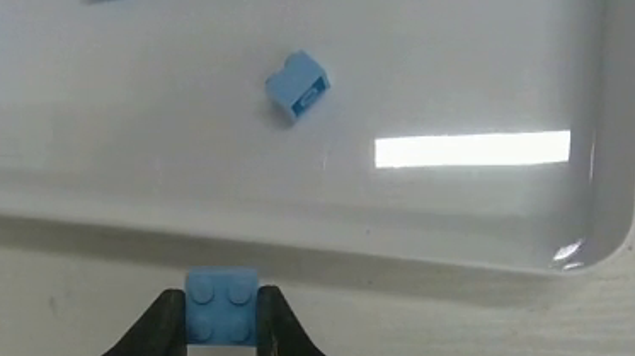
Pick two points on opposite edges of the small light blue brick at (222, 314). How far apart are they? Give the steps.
True size: about 1.6 cm
Opposite edges: (222, 268), (222, 344)
Size in the image = 344 - 268 = 76 px
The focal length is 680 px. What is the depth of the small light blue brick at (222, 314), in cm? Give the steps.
Distance from the camera = focal length * true size / size in the image = 680 * 1.6 / 76 = 14.3 cm
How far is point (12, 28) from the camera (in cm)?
23.7
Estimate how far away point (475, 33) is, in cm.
20.1
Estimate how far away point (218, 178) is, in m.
0.215
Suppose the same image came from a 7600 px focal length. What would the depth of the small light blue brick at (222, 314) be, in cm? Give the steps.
Distance from the camera = focal length * true size / size in the image = 7600 * 1.6 / 76 = 160.0 cm
